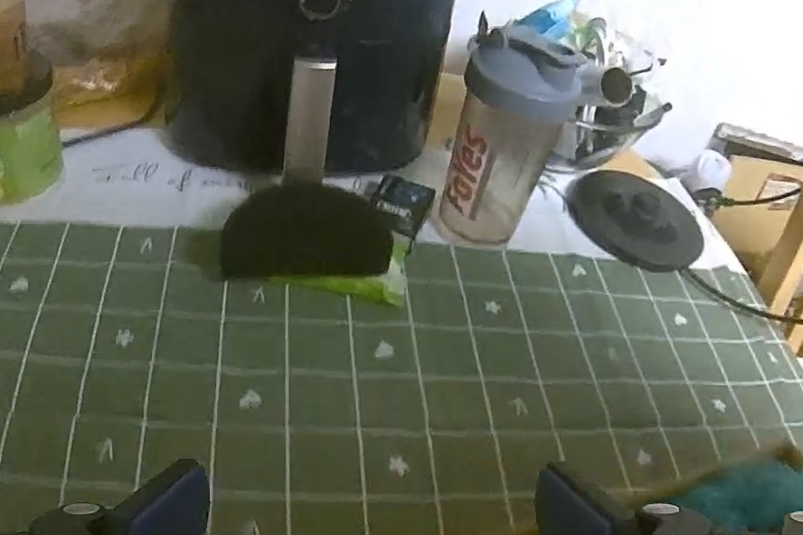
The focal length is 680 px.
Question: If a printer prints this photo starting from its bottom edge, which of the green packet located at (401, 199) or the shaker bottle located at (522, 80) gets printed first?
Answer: The green packet

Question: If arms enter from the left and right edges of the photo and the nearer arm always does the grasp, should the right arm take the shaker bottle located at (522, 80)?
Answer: Yes

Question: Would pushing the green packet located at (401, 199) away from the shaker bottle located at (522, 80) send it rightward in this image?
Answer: No

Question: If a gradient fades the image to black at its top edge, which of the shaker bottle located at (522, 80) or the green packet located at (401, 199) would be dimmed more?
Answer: The shaker bottle

